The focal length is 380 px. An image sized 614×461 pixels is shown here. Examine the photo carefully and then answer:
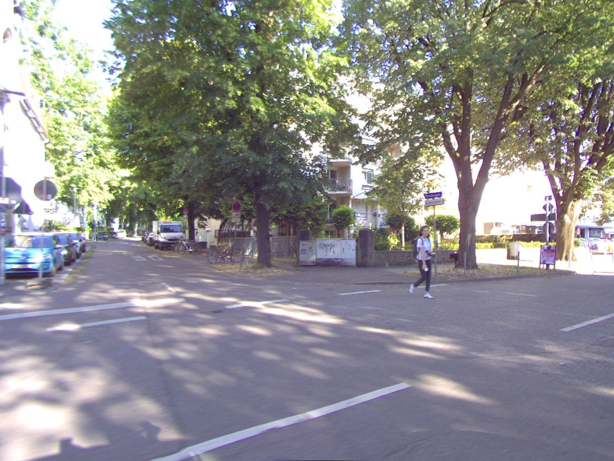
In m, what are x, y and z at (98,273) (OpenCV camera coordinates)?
(-7.54, 1.51, 14.09)

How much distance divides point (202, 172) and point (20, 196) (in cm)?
519

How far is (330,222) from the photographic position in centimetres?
3342

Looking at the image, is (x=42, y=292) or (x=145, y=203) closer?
(x=42, y=292)

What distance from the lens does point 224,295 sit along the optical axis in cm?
906

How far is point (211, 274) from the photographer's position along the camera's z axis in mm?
13498

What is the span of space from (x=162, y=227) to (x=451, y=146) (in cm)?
2614

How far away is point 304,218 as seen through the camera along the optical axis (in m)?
26.6

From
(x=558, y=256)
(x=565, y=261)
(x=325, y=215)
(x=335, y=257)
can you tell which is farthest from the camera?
(x=325, y=215)

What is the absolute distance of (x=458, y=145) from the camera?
50.8 feet

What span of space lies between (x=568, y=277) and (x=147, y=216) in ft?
185

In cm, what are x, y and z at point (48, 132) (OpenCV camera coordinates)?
(-2607, -954, 3968)

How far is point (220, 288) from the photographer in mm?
9960

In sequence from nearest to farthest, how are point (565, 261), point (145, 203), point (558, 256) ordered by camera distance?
point (565, 261) → point (558, 256) → point (145, 203)

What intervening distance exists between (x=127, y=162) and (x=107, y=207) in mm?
48617

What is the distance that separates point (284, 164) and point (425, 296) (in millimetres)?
6616

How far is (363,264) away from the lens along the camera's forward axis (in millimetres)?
15759

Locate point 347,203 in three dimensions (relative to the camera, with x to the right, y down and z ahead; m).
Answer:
(3.68, -2.31, 33.53)

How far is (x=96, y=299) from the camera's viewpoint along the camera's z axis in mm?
8701

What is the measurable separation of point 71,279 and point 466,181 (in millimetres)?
15137

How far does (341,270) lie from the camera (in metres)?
13.8

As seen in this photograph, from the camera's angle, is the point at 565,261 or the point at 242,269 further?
the point at 565,261

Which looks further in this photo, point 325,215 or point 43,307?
point 325,215
